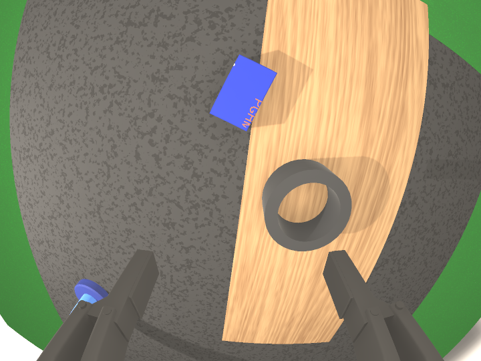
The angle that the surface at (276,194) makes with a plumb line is 89°.
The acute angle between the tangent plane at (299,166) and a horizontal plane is 90°.
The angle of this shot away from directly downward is 19°.
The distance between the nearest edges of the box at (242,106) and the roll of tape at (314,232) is 6.3 centimeters.
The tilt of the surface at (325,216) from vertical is 0°.
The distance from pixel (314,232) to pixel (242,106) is 17.7 centimeters.
